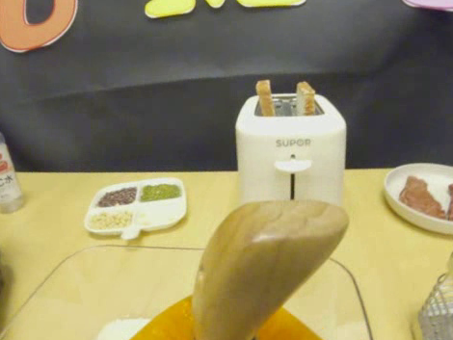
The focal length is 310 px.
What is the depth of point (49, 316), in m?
0.256
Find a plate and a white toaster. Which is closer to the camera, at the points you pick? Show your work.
Plate: pixel (134, 217), depth ≈ 44.2 cm
White toaster: pixel (288, 144), depth ≈ 30.9 cm
Compare the depths: 30.9 < 44.2
Closer: white toaster
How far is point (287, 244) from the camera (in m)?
0.065
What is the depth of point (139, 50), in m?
0.626
